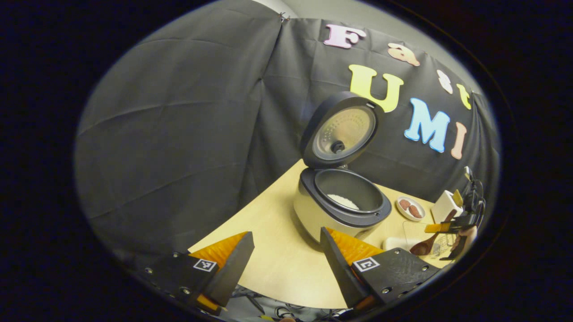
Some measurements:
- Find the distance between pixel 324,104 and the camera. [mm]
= 289
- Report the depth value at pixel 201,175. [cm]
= 67.7
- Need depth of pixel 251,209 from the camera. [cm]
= 44.3
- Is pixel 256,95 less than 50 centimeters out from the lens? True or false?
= False
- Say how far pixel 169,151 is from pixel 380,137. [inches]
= 44.0
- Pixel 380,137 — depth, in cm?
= 70.7
